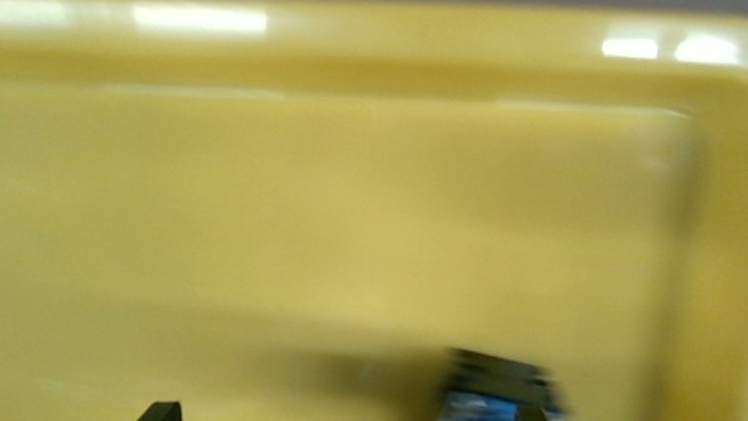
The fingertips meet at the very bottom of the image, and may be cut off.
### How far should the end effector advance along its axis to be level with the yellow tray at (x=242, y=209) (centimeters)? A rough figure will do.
3

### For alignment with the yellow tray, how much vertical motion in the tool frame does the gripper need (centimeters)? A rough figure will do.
up by 6

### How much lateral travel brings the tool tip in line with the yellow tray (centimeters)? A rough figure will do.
left by 4

